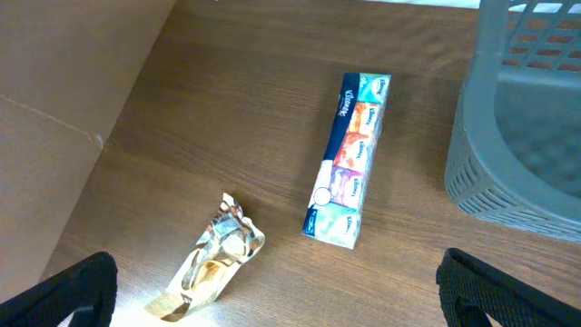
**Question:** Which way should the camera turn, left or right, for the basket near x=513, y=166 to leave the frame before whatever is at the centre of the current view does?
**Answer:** left

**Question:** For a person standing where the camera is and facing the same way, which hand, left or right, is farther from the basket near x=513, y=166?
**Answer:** left

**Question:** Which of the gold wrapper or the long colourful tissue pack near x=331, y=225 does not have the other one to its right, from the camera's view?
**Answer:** the long colourful tissue pack

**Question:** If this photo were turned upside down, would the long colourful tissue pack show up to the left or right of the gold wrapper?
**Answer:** left

